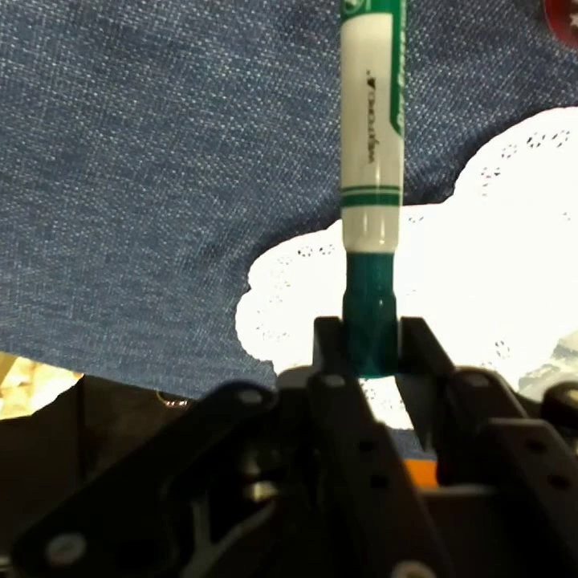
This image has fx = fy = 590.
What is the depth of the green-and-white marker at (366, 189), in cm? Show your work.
Real size ≈ 1.7 cm
Edge pixels: (339, 189), (402, 189)
Apparent size = 402 - 339 = 63 px
Depth = focal length · real size / apparent size = 590 · 1.7 / 63 = 15.9 cm
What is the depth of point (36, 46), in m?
0.319
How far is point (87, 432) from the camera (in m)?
0.814
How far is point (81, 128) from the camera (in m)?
0.355
